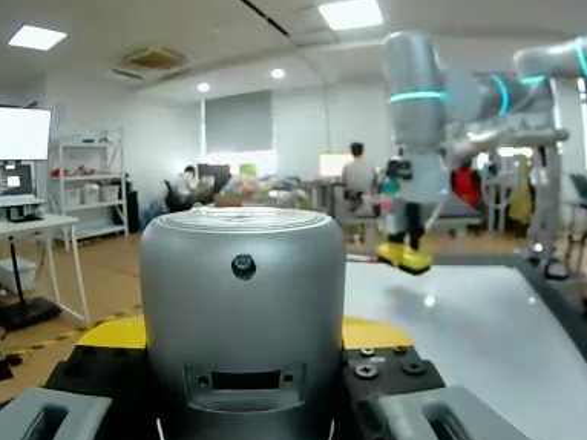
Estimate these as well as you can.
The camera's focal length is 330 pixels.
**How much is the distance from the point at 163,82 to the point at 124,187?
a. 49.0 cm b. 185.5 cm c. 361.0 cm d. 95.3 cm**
b

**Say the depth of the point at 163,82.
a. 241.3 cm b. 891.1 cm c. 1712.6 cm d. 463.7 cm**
d

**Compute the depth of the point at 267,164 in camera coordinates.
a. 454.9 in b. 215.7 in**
b

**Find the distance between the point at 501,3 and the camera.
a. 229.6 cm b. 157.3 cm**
a

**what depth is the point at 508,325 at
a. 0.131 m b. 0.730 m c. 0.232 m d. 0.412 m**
d

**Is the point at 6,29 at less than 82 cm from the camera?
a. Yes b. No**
b

